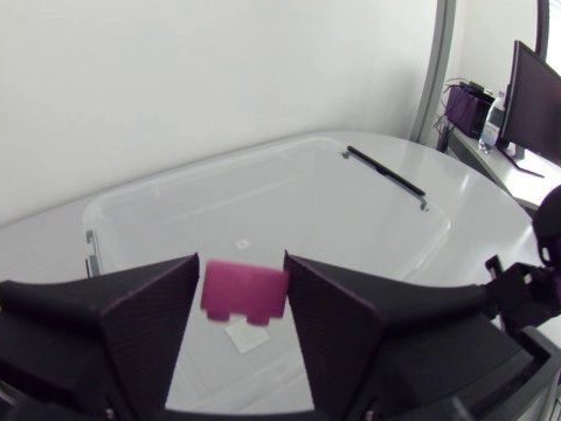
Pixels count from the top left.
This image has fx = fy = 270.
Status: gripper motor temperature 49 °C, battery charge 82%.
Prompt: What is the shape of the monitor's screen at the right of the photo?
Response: Rectangle

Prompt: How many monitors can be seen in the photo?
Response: There is one monitor.

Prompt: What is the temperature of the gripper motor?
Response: The gripper motor is at 49 °C.

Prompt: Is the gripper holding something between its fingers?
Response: Yes, it is.

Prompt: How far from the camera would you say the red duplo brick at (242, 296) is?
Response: 9.6 cm.

